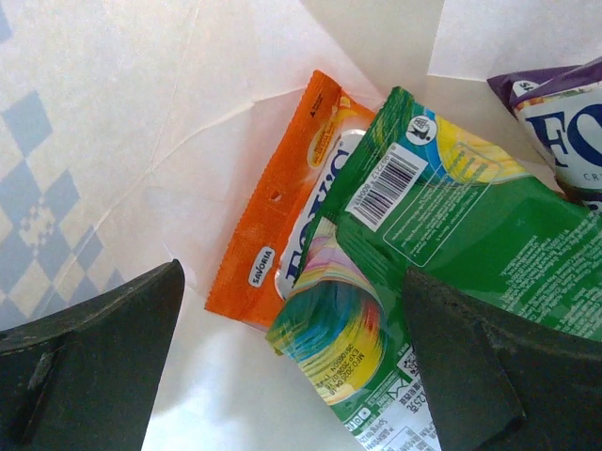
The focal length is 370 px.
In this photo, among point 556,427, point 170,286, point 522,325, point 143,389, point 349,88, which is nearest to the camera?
point 556,427

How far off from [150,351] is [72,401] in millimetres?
41

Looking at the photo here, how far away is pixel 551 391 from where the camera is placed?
6.1 centimetres

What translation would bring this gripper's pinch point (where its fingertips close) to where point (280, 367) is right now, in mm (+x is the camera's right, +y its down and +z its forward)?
(-5, 54, 42)

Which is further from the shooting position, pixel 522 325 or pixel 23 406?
pixel 522 325

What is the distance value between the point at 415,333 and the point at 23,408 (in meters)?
0.11

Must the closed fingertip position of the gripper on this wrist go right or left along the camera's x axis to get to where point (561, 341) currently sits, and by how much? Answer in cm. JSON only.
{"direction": "right", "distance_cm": 5.6}

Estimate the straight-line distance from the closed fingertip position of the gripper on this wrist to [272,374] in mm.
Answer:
71

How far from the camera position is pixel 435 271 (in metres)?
0.14

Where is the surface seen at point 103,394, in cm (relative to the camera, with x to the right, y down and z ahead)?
(-4.7, 4.1, 9.0)

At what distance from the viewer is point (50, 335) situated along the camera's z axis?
0.245ft

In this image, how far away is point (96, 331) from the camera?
86 mm

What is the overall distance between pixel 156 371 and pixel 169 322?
0.02 m

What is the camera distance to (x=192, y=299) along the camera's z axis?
211 mm

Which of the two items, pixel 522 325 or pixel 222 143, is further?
pixel 222 143

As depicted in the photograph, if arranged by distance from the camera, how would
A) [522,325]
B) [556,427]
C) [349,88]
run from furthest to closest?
[349,88] > [522,325] > [556,427]

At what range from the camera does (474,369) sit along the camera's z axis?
8.8 centimetres

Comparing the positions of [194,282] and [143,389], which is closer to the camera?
[143,389]

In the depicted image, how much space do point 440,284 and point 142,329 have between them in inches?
3.70

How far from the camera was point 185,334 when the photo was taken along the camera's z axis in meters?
0.21

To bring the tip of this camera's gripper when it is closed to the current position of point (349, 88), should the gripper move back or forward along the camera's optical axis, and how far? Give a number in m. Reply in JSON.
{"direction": "forward", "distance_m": 0.038}

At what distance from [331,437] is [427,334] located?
0.09 m

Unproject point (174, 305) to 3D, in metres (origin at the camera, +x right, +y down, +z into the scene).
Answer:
(-0.046, 0.030, 0.141)

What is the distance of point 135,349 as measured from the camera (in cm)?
10.7

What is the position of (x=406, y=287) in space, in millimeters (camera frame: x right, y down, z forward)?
(42, 22, 139)

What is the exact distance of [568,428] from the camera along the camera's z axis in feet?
0.20
